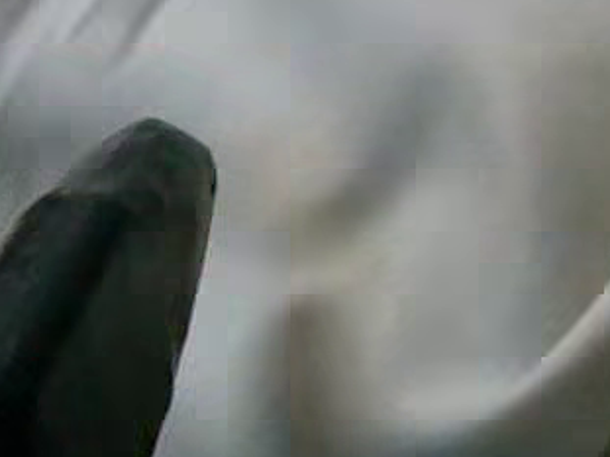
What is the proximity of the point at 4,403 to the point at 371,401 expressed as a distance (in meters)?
0.052

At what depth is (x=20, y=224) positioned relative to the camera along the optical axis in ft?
0.245

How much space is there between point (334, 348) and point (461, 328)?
18 mm

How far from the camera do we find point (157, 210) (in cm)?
8.2

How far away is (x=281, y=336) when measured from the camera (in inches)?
4.40

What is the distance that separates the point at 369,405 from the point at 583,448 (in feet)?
0.088

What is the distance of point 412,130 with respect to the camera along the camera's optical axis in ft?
0.359

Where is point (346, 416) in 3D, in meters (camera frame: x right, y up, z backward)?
(0.006, -0.024, -0.106)

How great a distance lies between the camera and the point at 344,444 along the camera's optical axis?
105 mm

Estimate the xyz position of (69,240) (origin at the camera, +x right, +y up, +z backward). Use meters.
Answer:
(-0.020, -0.001, -0.072)

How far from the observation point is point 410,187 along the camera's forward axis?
0.110 meters

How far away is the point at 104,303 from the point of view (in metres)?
0.072

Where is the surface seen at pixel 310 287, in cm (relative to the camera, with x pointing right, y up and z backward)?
(0.1, -0.8, -11.3)

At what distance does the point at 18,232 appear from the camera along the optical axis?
0.073 m

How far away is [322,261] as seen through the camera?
0.374ft
